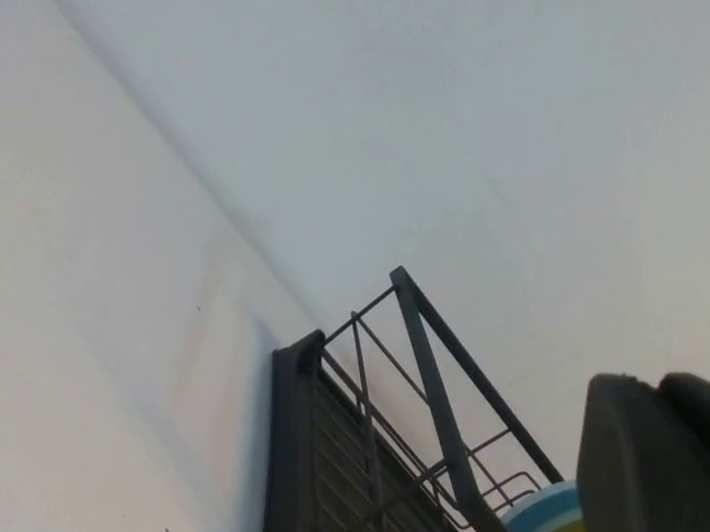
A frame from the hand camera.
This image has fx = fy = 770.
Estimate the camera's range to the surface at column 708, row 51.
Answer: Looks like 68.1 centimeters.
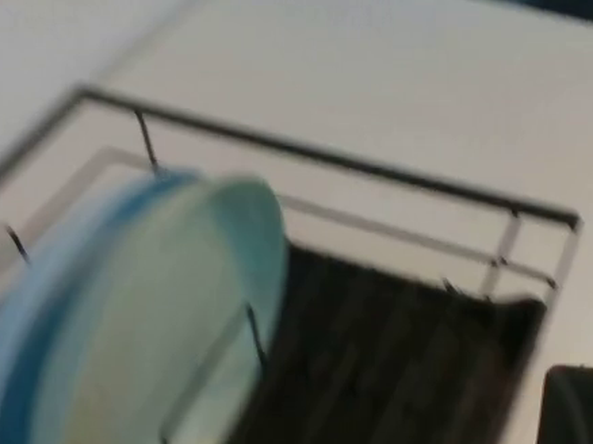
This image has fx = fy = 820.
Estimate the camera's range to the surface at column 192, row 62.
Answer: Looks like 67.5 centimeters.
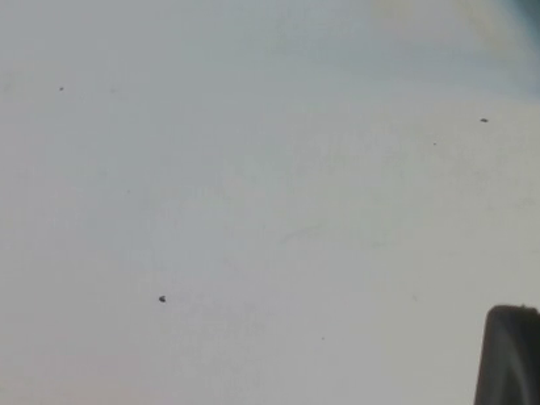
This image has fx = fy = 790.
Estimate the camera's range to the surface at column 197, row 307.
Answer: Looks like 29.0 centimeters.
